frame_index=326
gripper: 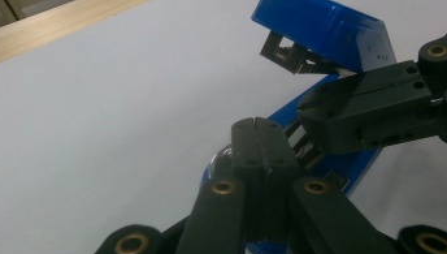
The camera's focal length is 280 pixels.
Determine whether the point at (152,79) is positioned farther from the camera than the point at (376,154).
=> yes
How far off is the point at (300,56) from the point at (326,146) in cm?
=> about 3.3 cm
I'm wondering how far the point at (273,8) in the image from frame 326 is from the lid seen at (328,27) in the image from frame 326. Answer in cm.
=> about 1.9 cm
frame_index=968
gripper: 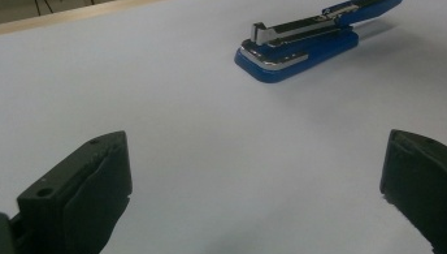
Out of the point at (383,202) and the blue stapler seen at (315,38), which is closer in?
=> the point at (383,202)
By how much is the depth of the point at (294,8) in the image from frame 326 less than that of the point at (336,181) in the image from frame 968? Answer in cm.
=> 8.7 cm
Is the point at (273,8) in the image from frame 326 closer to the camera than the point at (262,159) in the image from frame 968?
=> yes
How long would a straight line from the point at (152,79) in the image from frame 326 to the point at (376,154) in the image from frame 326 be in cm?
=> about 14.5 cm
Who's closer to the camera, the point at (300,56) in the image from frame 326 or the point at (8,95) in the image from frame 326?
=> the point at (300,56) in the image from frame 326
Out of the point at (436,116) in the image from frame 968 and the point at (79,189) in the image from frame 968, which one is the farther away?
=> the point at (436,116) in the image from frame 968
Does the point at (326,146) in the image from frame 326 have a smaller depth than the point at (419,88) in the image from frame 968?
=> yes
